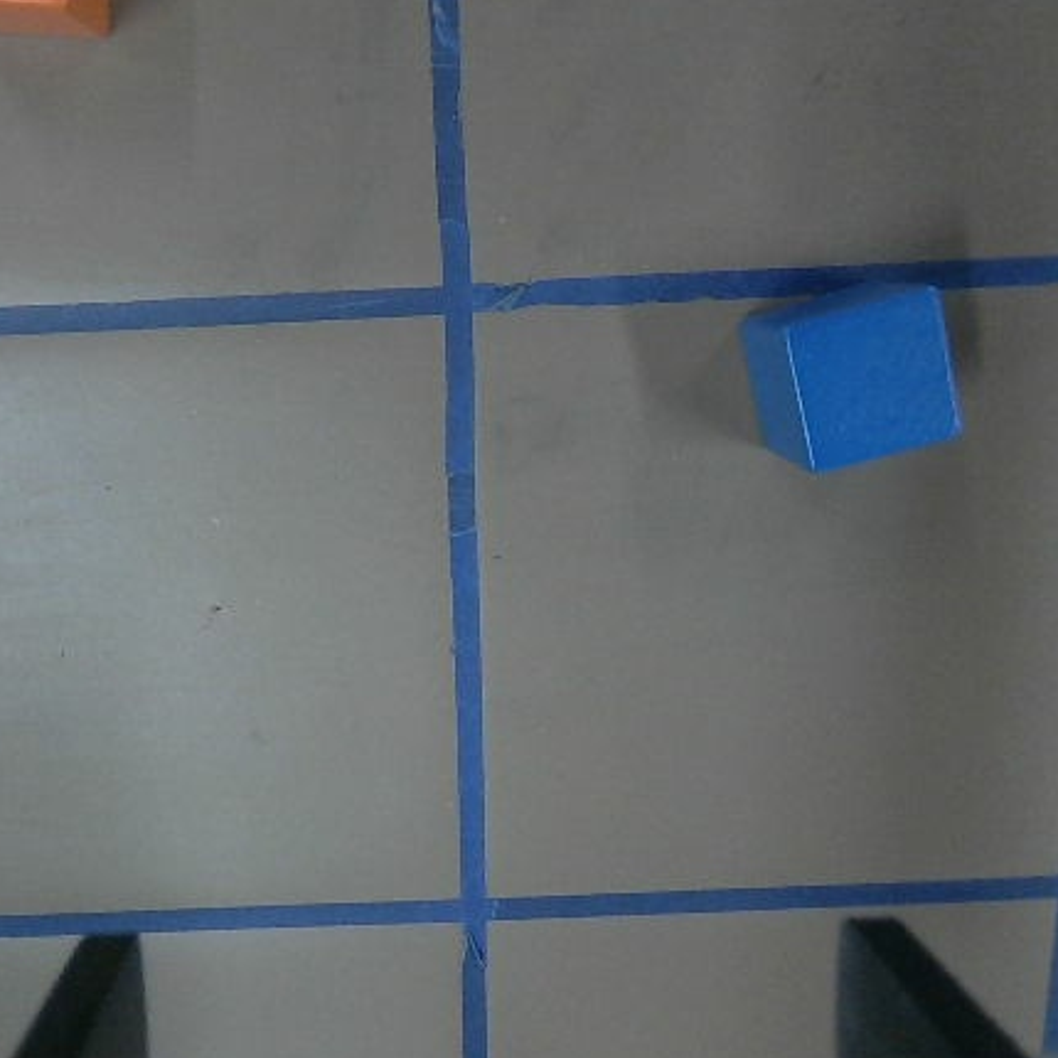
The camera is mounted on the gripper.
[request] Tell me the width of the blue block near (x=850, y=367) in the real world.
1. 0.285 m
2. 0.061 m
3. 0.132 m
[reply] 2
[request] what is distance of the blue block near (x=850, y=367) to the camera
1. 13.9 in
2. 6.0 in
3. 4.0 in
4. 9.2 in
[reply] 1
